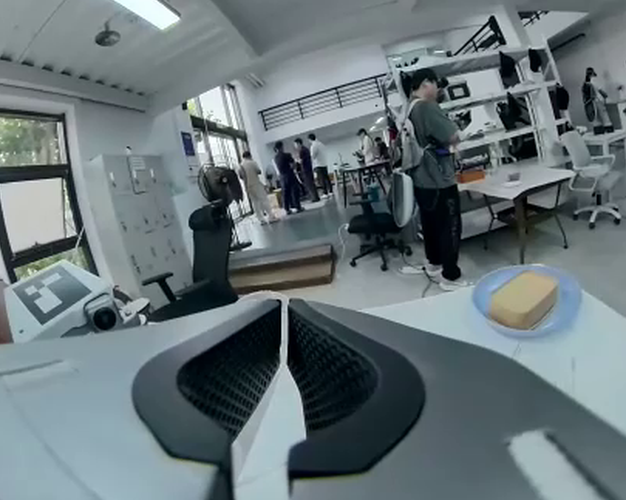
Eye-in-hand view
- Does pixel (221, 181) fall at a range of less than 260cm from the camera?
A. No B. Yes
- A. No
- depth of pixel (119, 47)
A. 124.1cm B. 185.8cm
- A. 124.1cm
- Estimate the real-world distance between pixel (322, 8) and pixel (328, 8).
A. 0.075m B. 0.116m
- A. 0.075m
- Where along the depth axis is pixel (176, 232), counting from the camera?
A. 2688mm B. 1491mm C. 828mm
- A. 2688mm
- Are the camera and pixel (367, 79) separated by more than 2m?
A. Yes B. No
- A. Yes
